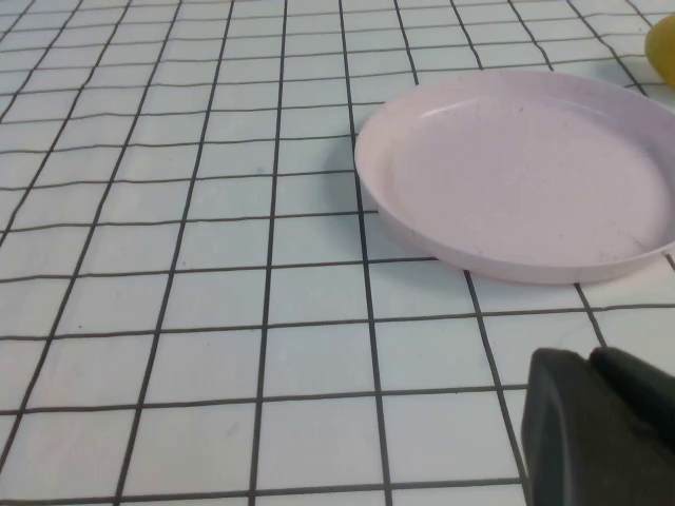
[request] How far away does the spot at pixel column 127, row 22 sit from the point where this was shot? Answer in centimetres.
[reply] 57.0 centimetres.
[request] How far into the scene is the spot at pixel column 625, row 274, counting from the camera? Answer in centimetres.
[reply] 29.1 centimetres.
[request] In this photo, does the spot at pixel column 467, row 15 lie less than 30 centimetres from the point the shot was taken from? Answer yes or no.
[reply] No.
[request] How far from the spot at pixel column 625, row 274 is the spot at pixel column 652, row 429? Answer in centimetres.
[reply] 22.6 centimetres.
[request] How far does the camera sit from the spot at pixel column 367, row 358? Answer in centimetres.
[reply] 27.1 centimetres.
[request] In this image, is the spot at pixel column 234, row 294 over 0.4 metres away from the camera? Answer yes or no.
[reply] No.
